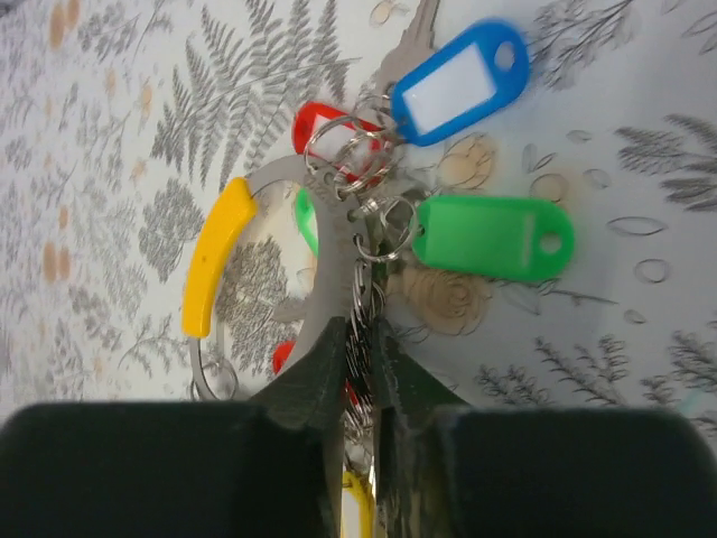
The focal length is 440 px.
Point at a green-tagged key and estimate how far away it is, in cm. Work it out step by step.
Pixel: (499, 238)
Opposite edges: (420, 233), (574, 242)
Size in the image = sqrt((574 - 420)**2 + (242 - 233)**2) = 154 px
True size ~ 4.1 cm
Depth = focal length * true size / size in the image = 440 * 4.1 / 154 = 11.7 cm
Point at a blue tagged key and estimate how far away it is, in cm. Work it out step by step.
Pixel: (476, 75)
Opposite edges: (398, 126), (523, 42)
Size in the image = sqrt((523 - 398)**2 + (126 - 42)**2) = 151 px
True size ~ 4.2 cm
Depth = focal length * true size / size in the image = 440 * 4.2 / 151 = 12.2 cm
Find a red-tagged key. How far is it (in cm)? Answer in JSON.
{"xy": [315, 114], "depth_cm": 16.4}
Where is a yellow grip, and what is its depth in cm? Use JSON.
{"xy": [232, 212], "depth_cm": 18.0}
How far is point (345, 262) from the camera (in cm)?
14.7
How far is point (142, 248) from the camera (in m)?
0.270
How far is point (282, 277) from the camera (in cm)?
18.6
